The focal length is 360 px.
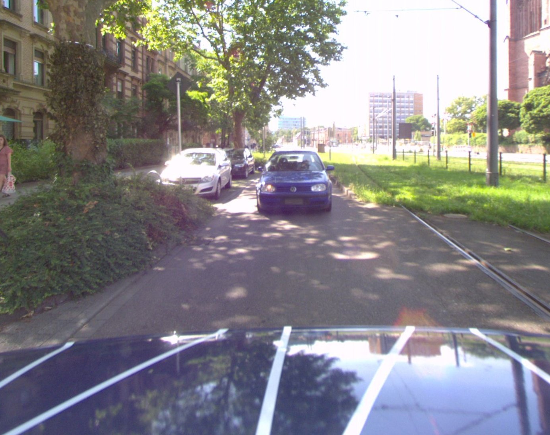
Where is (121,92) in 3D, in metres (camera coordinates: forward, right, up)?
(32.48, -14.19, 11.47)

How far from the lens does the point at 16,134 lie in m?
20.7

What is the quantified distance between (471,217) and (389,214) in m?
1.73

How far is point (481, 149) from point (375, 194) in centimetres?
5360

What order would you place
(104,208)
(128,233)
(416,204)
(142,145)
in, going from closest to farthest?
(128,233) → (104,208) → (416,204) → (142,145)

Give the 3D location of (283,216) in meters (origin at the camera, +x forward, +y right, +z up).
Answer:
(8.72, 0.20, 0.07)

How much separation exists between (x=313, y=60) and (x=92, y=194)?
18.8 m

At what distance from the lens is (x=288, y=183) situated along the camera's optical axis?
321 inches

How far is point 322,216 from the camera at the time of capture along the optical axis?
8.54 metres

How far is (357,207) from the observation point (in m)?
9.41

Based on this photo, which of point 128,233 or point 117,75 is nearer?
point 128,233

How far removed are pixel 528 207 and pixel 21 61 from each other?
81.6 ft

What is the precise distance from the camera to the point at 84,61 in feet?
18.6

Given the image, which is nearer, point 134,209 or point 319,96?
point 134,209

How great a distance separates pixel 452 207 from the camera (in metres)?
8.55

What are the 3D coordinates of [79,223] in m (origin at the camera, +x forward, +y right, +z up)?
(4.88, -2.51, -0.04)

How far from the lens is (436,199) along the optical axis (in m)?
9.97

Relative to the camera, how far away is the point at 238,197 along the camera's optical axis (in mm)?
12256

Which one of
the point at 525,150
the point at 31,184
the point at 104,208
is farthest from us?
the point at 525,150

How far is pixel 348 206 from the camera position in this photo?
9.73m

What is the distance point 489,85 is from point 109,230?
10991 mm

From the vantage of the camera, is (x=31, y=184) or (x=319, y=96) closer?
(x=31, y=184)

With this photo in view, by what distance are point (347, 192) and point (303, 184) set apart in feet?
11.4
